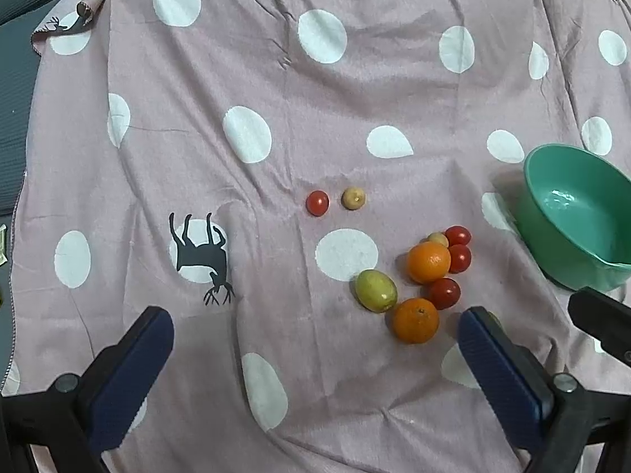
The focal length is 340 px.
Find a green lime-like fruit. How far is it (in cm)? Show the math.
Location: (376, 289)
Opposite edges: (361, 304), (389, 277)
Size in the image = sqrt((389 - 361)^2 + (304 - 277)^2) = 39 px
Physical size ≈ 3.6 cm
Depth = focal length * physical size / size in the image = 340 * 3.6 / 39 = 31.4 cm
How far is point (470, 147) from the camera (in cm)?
48.7
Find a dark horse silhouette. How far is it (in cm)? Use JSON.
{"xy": [208, 254], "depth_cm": 35.4}
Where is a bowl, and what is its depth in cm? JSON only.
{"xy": [581, 216], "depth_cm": 37.7}
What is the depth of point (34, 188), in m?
0.336
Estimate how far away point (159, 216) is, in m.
0.341
